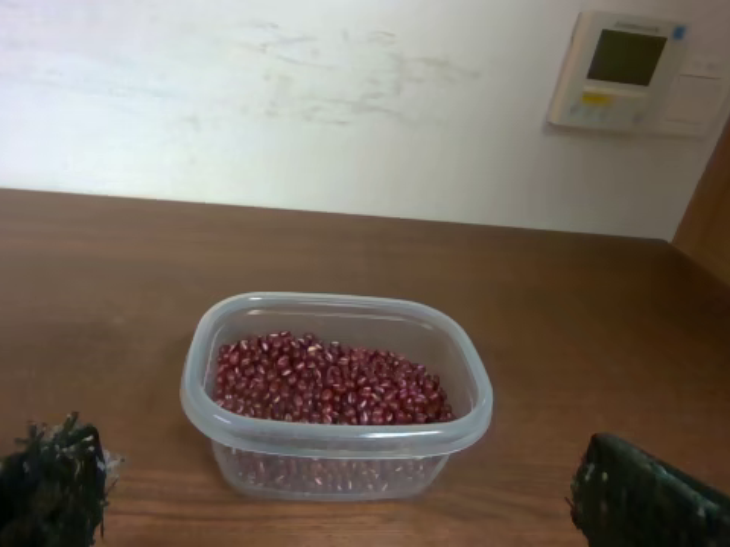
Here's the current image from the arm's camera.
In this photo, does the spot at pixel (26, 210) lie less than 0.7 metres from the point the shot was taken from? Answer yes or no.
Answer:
Yes.
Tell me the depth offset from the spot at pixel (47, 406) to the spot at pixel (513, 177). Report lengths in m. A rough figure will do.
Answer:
0.33
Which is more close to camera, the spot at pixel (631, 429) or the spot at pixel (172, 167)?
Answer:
spot at pixel (631, 429)
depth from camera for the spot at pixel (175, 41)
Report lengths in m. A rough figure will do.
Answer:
0.51
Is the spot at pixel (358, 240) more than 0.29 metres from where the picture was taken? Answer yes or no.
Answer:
Yes.
